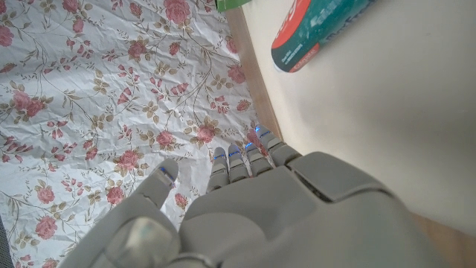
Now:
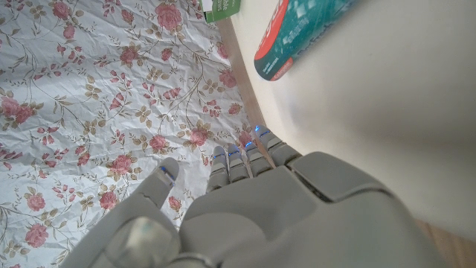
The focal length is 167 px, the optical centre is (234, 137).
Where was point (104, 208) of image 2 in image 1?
[111, 202]
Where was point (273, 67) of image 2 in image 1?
[294, 55]
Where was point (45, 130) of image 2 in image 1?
[55, 124]
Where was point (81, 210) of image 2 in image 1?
[89, 204]
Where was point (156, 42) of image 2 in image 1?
[164, 36]
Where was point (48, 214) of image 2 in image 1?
[57, 206]
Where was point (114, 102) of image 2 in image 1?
[121, 97]
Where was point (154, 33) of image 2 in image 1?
[162, 27]
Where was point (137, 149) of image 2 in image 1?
[144, 144]
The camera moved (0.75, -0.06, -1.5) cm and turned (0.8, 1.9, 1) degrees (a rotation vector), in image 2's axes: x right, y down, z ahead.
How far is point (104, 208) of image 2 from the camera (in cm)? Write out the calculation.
In image 1: (111, 202)
Lens distortion: small, but non-square pixels can throw off triangulation
Estimated depth ≈ 49.4 cm
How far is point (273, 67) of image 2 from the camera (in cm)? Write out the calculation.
In image 1: (294, 55)
Lens distortion: small, but non-square pixels can throw off triangulation
Estimated depth ≈ 15.2 cm
